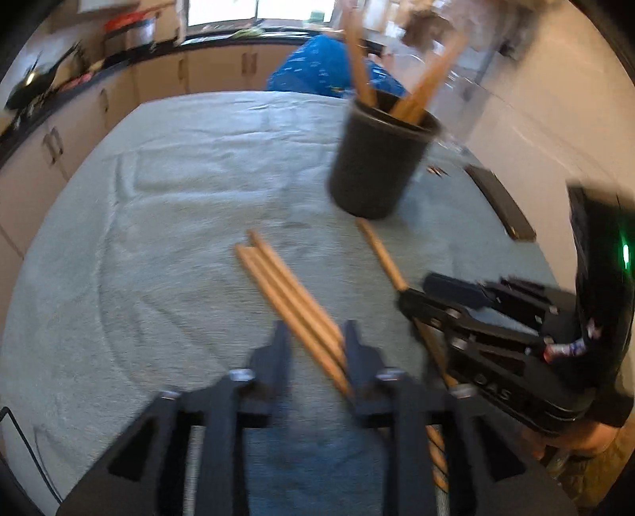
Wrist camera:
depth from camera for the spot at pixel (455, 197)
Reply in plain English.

The estimated depth of the spot at pixel (455, 197) from the camera is 27.9 cm.

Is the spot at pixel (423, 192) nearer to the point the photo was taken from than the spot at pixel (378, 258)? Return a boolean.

False

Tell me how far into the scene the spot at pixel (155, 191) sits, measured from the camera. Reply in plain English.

The distance between the camera and the spot at pixel (155, 191) comes out to 19.5 cm.

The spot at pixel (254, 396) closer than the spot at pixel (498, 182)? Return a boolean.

True

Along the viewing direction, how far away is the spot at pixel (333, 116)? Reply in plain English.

Seen from the camera, the spot at pixel (333, 116) lies at a depth of 35.0 cm.

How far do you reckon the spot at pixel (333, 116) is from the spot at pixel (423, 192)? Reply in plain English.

A straight line from the spot at pixel (333, 116) to the spot at pixel (423, 192) would be 20.6 cm long.

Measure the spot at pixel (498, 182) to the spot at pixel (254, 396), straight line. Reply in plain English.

A straight line from the spot at pixel (498, 182) to the spot at pixel (254, 396) would be 47.9 cm long.

